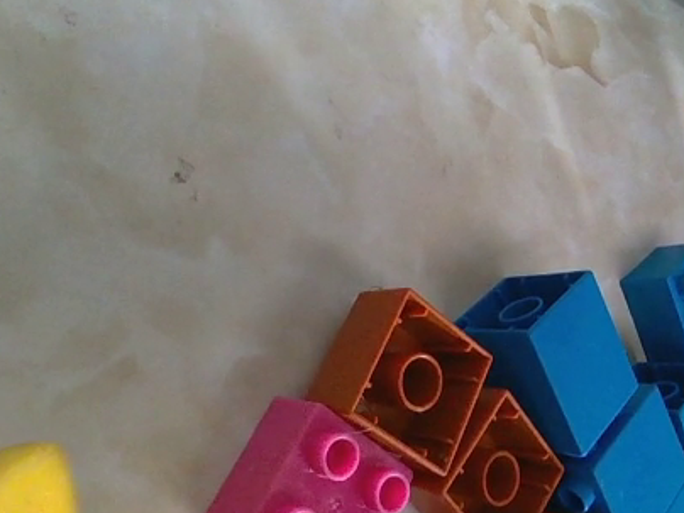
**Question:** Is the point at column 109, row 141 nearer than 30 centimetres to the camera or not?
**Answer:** yes

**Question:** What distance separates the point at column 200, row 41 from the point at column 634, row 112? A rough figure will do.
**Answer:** 0.18 metres

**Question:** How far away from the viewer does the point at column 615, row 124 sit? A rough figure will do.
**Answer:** 0.24 metres

